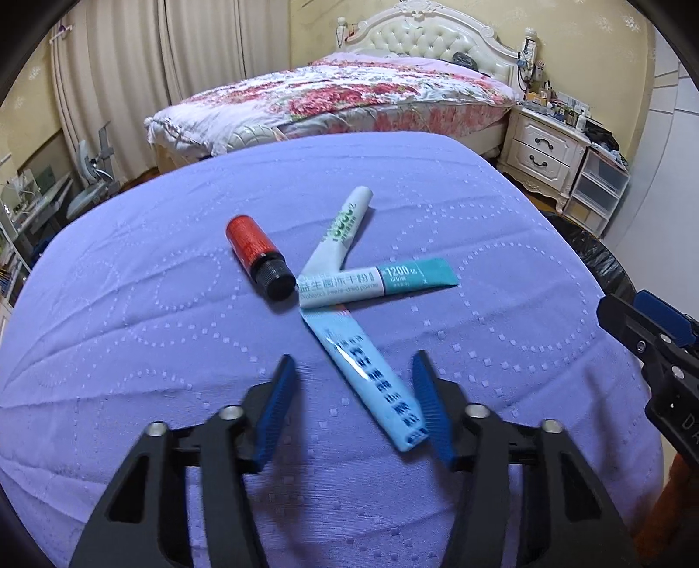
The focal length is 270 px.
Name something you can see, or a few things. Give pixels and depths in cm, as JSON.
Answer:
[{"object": "purple tablecloth", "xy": [131, 350], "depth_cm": 12.8}, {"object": "teal-and-white sachet", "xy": [378, 284], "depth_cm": 14.5}, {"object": "black cap", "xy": [276, 281], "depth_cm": 14.2}, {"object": "bed", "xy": [350, 92], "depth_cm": 54.9}, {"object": "light blue sachet", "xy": [371, 380], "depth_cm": 11.2}]

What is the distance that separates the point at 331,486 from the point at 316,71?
5.799 feet

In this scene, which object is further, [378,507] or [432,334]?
[432,334]

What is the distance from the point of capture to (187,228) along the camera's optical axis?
20.4 cm

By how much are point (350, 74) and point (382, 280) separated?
4.396ft

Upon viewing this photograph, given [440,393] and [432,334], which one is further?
[432,334]

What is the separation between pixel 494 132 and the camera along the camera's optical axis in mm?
1180

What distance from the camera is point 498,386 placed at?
0.114 meters

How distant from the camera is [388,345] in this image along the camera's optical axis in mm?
132

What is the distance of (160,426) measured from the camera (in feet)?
0.202

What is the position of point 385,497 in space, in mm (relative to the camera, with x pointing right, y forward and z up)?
(14, 87, -84)

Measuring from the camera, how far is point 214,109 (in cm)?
52.9

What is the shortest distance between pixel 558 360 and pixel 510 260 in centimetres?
7.9

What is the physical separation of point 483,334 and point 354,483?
0.326 feet

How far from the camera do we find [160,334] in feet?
0.447

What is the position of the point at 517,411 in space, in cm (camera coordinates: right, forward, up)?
(8.1, 10.5, -5.8)

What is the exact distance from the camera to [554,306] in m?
0.140

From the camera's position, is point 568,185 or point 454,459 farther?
point 568,185
